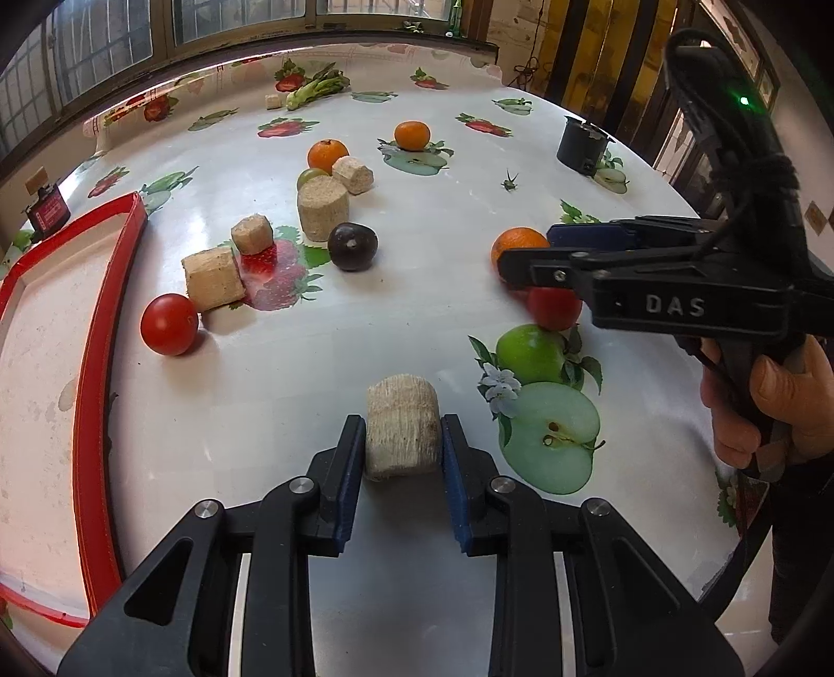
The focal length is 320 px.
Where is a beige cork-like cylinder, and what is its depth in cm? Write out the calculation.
Pixel: (402, 430)
Endpoints: (366, 427), (440, 427)
Apparent size = 440 - 366 = 74 px
True size ≈ 2.6 cm
Distance = focal length * true size / apparent size = 320 * 2.6 / 74 = 11.2 cm
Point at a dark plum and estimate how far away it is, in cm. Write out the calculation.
Pixel: (353, 246)
Endpoints: (327, 240), (375, 255)
Apparent size = sqrt((375 - 327)^2 + (255 - 240)^2) = 50 px
True size ≈ 2.8 cm
Distance = focal length * true size / apparent size = 320 * 2.8 / 50 = 17.9 cm
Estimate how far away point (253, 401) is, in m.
0.132
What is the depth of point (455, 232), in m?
0.210
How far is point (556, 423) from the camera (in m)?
0.139
